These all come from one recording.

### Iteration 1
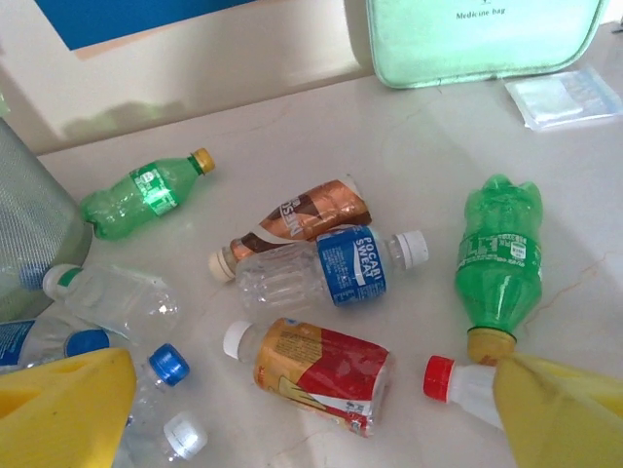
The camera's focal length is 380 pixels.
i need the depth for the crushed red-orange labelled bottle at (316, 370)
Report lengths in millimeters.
roughly 259 millimeters

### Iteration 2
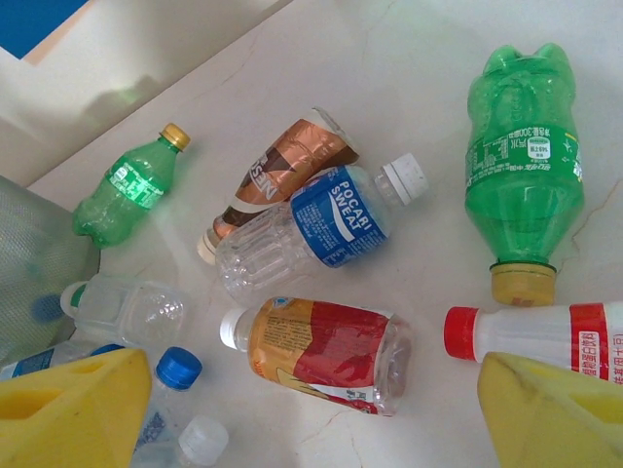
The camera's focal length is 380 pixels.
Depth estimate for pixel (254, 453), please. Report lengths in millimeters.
roughly 275 millimeters
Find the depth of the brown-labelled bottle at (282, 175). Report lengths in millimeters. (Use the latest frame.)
roughly 295 millimeters
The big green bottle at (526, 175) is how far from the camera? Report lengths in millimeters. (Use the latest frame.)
roughly 200 millimeters

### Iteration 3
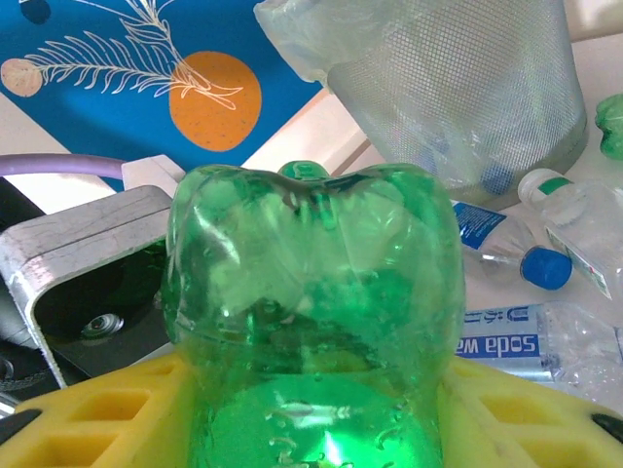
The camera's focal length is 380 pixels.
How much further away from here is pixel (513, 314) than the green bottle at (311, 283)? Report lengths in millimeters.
roughly 199 millimeters
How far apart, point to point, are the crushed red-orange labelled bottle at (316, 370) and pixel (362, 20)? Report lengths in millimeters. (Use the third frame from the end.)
roughly 493 millimeters

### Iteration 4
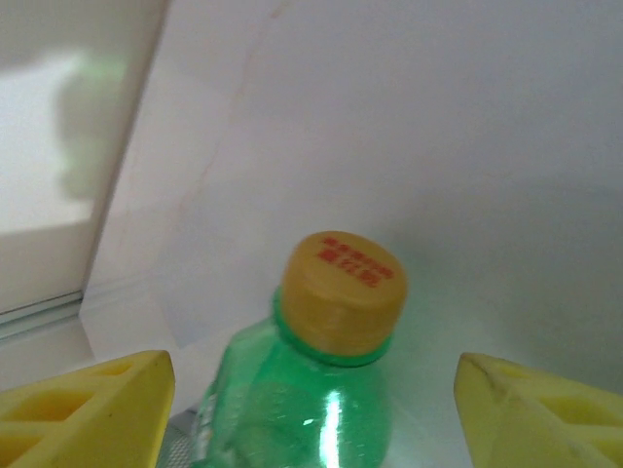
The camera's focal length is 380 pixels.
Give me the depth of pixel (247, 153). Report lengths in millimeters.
roughly 164 millimeters
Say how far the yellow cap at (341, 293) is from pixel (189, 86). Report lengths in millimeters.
roughly 150 millimeters
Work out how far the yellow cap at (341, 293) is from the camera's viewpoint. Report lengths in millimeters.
roughly 83 millimeters
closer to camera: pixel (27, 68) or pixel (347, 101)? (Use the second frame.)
pixel (347, 101)
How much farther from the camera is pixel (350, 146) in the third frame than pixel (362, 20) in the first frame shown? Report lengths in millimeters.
241 millimeters
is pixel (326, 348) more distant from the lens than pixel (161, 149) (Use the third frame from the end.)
no
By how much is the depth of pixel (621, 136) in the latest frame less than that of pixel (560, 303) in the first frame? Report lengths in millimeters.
235 millimeters
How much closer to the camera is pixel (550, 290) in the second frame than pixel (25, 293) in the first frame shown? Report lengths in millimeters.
202 millimeters
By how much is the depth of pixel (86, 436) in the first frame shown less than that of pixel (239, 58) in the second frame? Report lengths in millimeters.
413 millimeters
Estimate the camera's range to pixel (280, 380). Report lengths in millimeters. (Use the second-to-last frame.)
roughly 65 millimeters
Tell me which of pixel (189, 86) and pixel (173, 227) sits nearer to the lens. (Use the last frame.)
pixel (189, 86)
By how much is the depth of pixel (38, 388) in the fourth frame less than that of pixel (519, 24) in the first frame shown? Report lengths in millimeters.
371 millimeters
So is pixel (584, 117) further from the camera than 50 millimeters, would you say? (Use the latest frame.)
yes
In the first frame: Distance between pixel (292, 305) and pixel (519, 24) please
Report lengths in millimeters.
roughly 418 millimeters
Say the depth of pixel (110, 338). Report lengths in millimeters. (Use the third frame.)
roughly 112 millimeters
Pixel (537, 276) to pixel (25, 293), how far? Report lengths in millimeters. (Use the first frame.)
roughly 482 millimeters
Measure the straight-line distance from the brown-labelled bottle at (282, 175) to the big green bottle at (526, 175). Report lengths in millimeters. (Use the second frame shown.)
roughly 165 millimeters
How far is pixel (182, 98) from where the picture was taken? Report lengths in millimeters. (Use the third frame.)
roughly 629 millimeters
